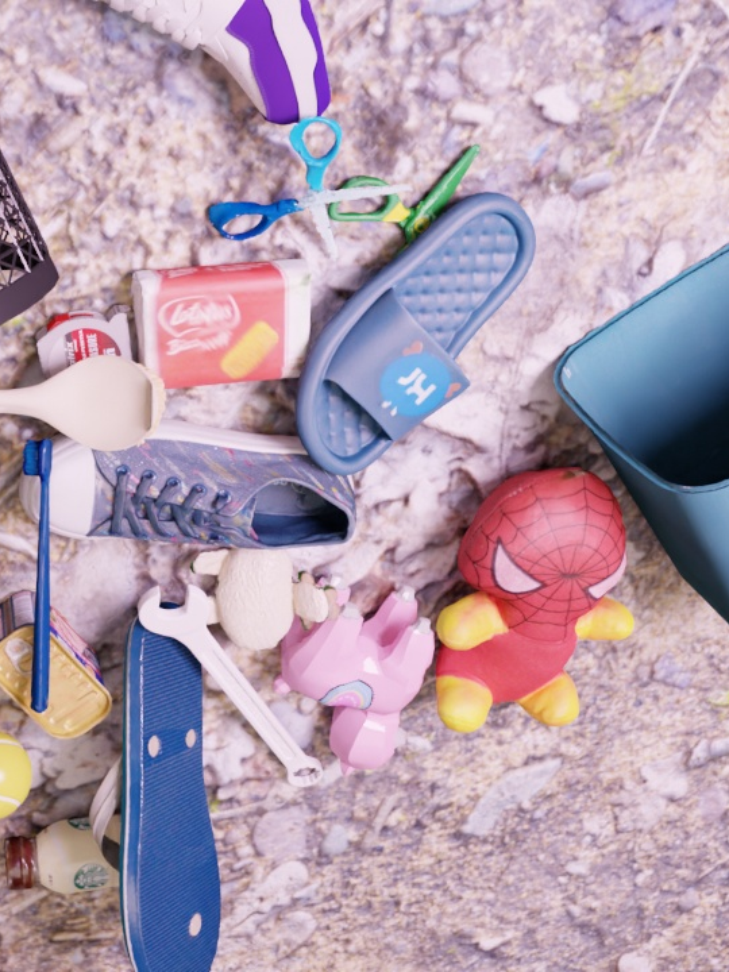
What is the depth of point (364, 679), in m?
0.905
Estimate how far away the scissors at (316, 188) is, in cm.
76.4
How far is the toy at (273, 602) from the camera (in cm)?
89.2
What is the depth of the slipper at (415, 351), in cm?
80.7
